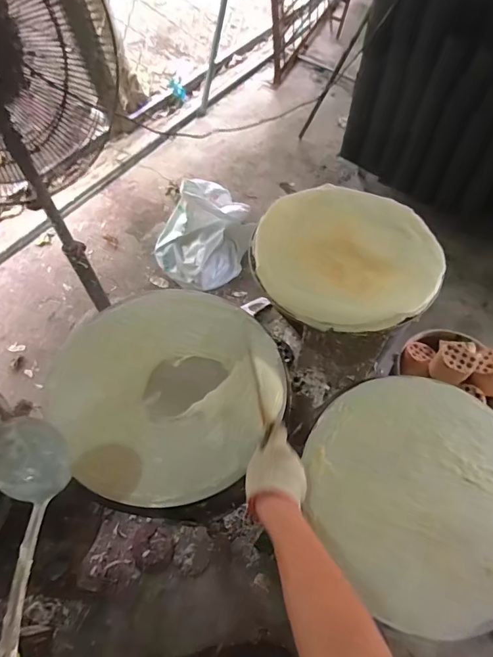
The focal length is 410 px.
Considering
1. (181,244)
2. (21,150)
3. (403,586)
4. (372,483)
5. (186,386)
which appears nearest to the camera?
(403,586)

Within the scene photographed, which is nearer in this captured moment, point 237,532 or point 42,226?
point 237,532

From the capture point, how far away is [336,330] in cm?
74.1

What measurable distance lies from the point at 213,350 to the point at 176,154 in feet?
6.289

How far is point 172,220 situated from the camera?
1.886 meters

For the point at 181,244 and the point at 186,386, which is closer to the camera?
the point at 186,386

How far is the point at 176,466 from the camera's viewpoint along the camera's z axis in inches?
24.96

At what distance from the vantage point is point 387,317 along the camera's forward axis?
729 mm

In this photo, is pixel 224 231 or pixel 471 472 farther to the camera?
pixel 224 231

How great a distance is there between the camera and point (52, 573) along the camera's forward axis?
0.914m

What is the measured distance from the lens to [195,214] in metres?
1.844

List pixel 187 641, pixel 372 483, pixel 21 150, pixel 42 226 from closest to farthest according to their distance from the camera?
pixel 372 483, pixel 21 150, pixel 187 641, pixel 42 226

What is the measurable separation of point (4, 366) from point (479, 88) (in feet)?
6.960

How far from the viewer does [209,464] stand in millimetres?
642

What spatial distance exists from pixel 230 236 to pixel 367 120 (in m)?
0.851

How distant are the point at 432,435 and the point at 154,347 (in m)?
0.500

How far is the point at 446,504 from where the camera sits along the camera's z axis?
0.567 metres

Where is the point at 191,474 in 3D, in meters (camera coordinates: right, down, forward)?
(-0.087, 0.234, 0.634)

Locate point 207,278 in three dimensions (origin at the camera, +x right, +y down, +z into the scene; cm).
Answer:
(-16.5, -20.6, 182.7)

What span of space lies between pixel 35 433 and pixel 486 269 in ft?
7.331

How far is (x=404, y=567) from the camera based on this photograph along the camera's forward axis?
21.03 inches

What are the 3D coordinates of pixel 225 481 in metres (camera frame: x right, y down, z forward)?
(-0.031, 0.236, 0.604)

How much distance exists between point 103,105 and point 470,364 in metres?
2.366
